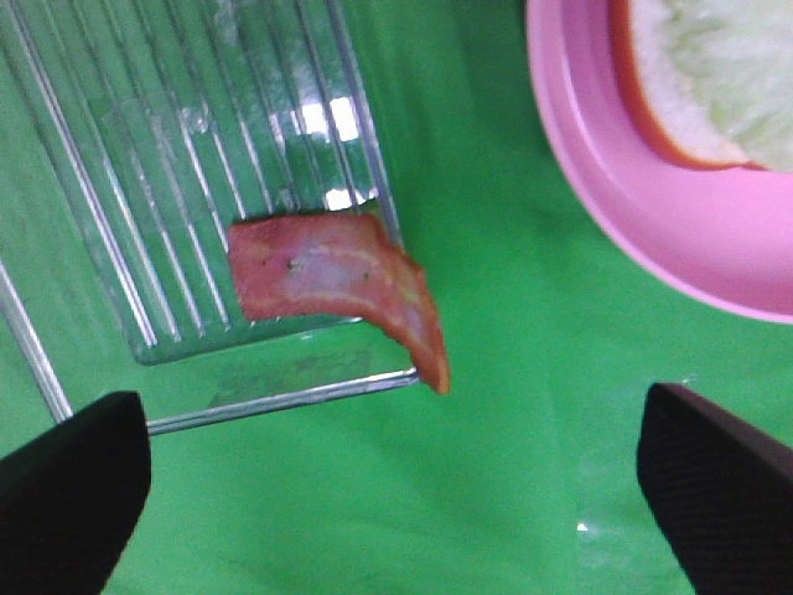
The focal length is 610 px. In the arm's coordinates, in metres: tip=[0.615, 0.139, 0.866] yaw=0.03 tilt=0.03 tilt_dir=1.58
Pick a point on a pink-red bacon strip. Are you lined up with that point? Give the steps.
Pink-red bacon strip: at (328, 263)
Going straight down, the gripper lands at: (389, 282)
Gap right in the image ≈ -0.023 m
Gap up in the image ≈ -0.007 m (as if seen from straight overhead; perspective puts the point's pixel above the landing spot)
Image right, in the arm's axes = (cos(yaw), sin(yaw)) = (cos(0.03), sin(0.03)) = (1.000, 0.030)
Image up, in the arm's axes = (-sin(yaw), cos(yaw)) = (-0.030, 1.000)
Move = gap right * image right + gap up * image up = -0.023 * (1.000, 0.030) + (-0.007) * (-0.030, 1.000) = (-0.023, -0.008) m
New position = tip + move = (0.615, 0.139) + (-0.023, -0.008) = (0.592, 0.131) m
Length of the move = sqrt((-0.023)^2 + (-0.008)^2) = 0.024 m
Lined up (within 0.02 m)? 0.024 >= 0.02, so no
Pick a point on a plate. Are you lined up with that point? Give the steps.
Plate: at (711, 232)
Going straight down, the gripper lands at: (389, 282)
Gap right in the image ≈ 0.119 m
Gap up in the image ≈ 0.010 m
Image right, in the arm's axes = (cos(yaw), sin(yaw)) = (cos(0.03), sin(0.03)) = (1.000, 0.030)
Image up, in the arm's axes = (-sin(yaw), cos(yaw)) = (-0.030, 1.000)
Move = gap right * image right + gap up * image up = 0.119 * (1.000, 0.030) + 0.010 * (-0.030, 1.000) = (0.119, 0.014) m
New position = tip + move = (0.615, 0.139) + (0.119, 0.014) = (0.734, 0.153) m
Length of the move = sqrt(0.119^2 + 0.014^2) = 0.120 m
Lined up (within 0.02 m)? 0.120 >= 0.02, so no
